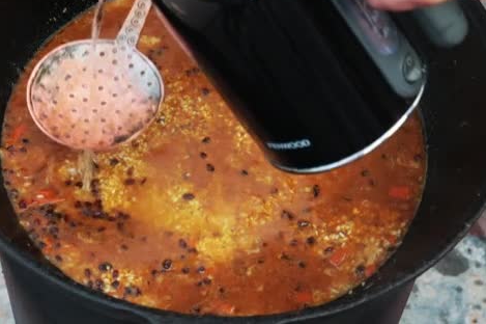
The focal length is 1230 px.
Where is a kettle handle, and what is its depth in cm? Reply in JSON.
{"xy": [444, 23], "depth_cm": 104.9}
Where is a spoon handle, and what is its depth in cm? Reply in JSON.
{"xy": [135, 20], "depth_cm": 140.5}
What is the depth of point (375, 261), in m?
1.32
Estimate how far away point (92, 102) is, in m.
1.35
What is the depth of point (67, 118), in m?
1.35
